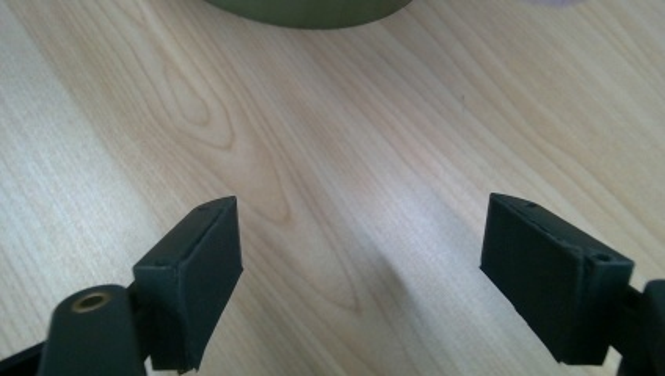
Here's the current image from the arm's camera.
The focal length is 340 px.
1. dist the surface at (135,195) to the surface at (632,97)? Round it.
0.25 metres
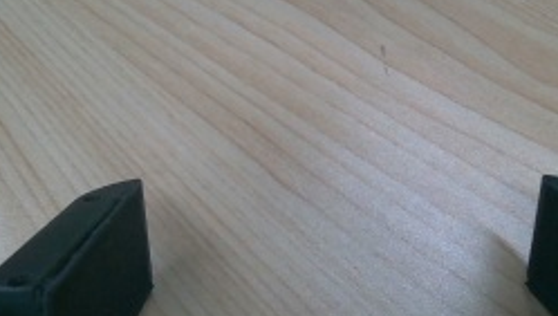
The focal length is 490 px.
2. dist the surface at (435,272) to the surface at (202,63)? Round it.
0.08 metres
